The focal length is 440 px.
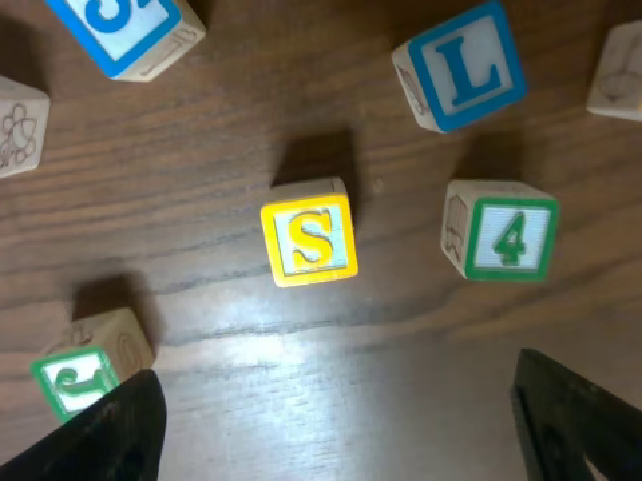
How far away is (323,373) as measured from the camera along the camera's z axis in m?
0.202

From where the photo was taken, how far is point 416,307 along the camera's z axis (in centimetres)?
19.1

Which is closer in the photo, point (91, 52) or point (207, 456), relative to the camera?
point (91, 52)

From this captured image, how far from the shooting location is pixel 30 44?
0.156 metres

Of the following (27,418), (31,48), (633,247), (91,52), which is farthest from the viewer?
(27,418)

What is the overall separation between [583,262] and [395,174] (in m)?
0.092

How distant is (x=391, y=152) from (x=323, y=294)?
66 mm

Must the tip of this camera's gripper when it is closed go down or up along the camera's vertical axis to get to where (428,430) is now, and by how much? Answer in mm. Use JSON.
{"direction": "down", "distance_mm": 59}

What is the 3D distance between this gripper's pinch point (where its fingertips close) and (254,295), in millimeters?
99

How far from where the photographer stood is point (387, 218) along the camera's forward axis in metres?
0.178

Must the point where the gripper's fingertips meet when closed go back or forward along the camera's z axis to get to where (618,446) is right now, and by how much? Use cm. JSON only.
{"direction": "back", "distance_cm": 3.1}

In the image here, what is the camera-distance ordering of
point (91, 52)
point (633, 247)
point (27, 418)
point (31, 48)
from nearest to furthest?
point (91, 52), point (31, 48), point (633, 247), point (27, 418)

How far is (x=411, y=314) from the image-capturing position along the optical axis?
192 millimetres

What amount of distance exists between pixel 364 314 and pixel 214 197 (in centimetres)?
8.2

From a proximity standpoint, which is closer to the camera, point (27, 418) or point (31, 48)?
point (31, 48)

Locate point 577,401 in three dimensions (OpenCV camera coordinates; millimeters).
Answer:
(44, 28, 74)

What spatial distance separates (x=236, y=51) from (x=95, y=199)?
0.081 meters

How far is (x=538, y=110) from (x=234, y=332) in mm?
155

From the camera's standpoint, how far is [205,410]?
0.208 meters

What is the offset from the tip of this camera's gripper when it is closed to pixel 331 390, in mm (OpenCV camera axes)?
(4, 37, 110)

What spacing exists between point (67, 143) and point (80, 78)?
26mm

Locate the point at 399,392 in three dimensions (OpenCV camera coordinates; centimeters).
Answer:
(3.7, 7.2, 20.5)

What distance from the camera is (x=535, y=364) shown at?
8.8cm

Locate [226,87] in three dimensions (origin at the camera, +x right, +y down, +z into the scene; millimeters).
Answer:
(-35, -57, 162)

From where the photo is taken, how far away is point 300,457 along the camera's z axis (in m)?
0.217

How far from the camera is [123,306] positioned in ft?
0.622

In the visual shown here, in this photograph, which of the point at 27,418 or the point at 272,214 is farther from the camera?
the point at 27,418
